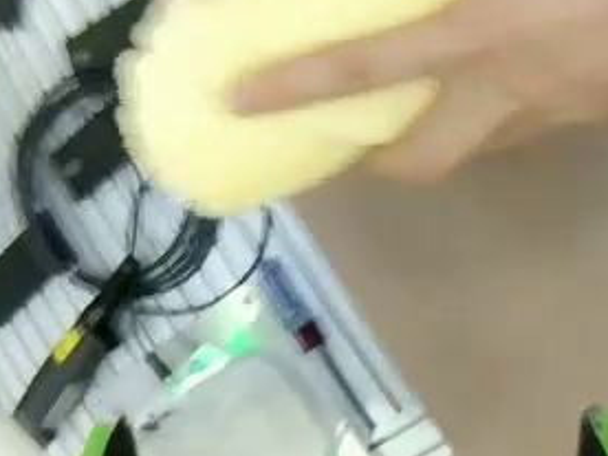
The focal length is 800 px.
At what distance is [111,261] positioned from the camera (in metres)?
0.805

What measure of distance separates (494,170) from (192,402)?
1.011ft

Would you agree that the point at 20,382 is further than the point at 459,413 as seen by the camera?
Yes

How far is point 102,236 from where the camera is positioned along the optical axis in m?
0.803

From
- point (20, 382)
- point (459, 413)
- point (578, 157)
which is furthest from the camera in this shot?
point (20, 382)

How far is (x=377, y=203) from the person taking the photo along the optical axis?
1.828 feet

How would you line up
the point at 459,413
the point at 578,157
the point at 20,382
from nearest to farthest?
the point at 578,157
the point at 459,413
the point at 20,382

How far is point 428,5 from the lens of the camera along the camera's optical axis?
262 millimetres

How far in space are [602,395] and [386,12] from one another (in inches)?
14.26

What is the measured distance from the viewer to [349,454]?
73.0 centimetres

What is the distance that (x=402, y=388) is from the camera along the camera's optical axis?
2.350 feet

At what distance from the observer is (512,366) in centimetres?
53.7

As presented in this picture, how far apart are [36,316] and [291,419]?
0.322m

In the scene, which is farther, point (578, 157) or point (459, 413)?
point (459, 413)

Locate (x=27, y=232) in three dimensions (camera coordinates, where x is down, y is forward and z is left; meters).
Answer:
(0.006, 0.815, 0.293)

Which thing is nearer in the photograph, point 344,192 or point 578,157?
point 578,157

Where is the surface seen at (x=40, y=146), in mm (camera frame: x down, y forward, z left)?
(-84, 810, 277)

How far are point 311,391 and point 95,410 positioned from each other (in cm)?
24.7

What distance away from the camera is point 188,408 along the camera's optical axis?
0.634m

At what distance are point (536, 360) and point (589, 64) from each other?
0.321m

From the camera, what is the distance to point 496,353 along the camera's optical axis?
54.0 centimetres

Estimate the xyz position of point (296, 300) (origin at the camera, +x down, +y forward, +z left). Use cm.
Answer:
(6.7, 73.5, 0.8)

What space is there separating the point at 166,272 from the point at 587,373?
423 mm
